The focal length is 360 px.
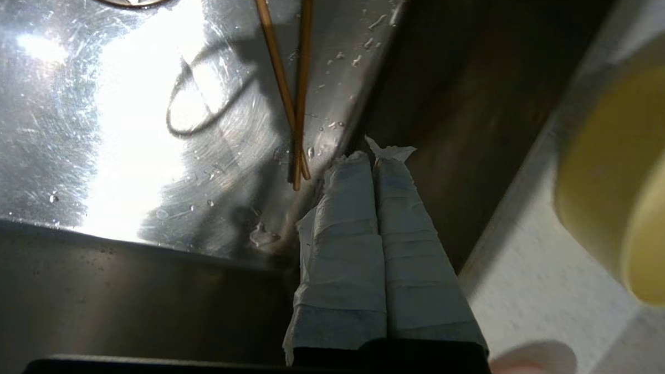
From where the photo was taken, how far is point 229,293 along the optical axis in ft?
1.12

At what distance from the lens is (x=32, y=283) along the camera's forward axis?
0.29 metres

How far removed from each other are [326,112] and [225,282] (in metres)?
0.20

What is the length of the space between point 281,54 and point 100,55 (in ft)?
0.49

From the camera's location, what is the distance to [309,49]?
0.34 m

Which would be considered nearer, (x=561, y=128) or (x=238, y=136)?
(x=561, y=128)

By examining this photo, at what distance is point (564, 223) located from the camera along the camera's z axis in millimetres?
193

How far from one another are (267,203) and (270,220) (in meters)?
0.02

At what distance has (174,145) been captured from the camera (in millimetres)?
326

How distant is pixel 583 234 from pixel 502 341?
88mm

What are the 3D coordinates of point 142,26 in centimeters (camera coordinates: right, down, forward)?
(-15.6, -13.2, 29.3)

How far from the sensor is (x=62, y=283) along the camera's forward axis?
0.29 m

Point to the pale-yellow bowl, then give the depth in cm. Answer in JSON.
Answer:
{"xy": [628, 182], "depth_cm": 14.8}

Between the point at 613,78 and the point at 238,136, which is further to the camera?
the point at 238,136

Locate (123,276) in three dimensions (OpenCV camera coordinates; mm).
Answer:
(-185, 80, 316)

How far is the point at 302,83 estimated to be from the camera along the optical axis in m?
0.34

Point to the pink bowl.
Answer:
(522, 371)

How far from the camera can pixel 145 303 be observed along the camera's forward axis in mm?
304
